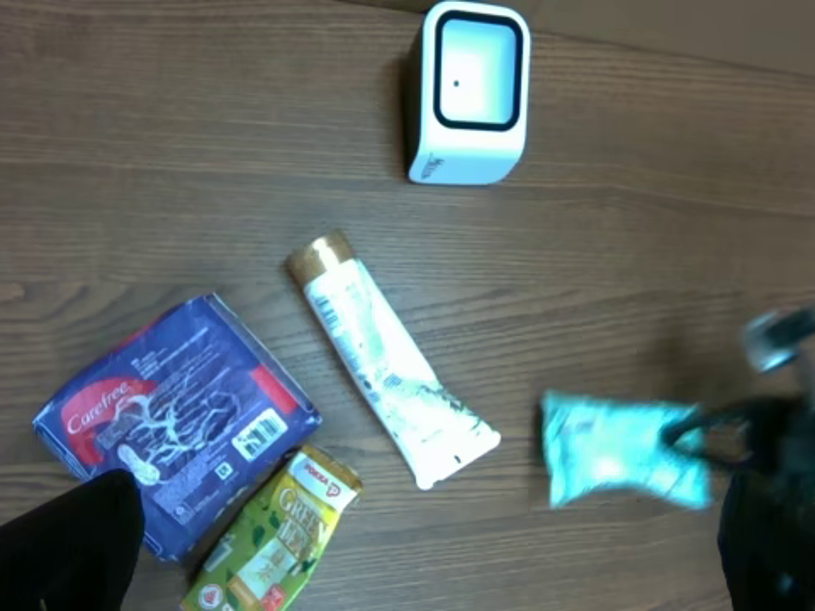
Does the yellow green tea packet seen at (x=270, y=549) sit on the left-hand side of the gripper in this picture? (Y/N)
Y

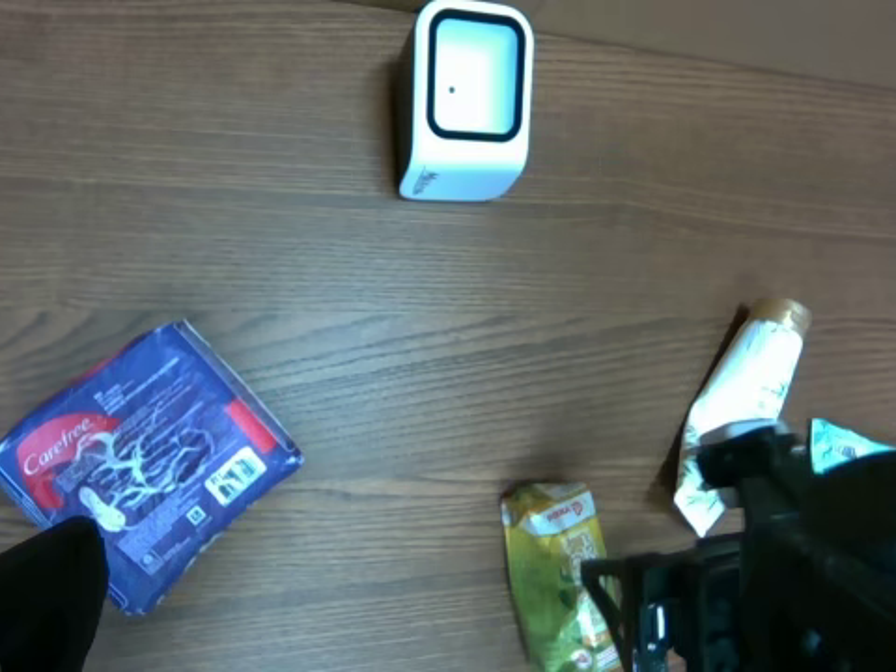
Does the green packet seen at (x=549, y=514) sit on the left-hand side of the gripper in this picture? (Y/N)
N

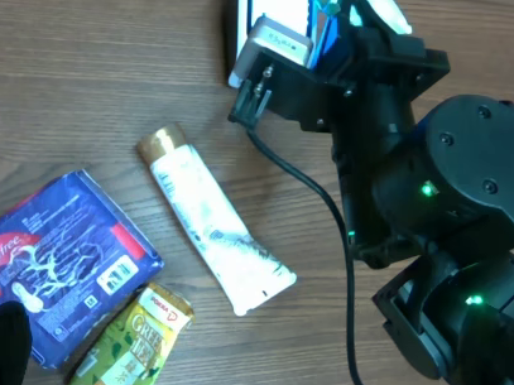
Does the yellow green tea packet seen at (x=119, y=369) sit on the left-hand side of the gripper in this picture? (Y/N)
Y

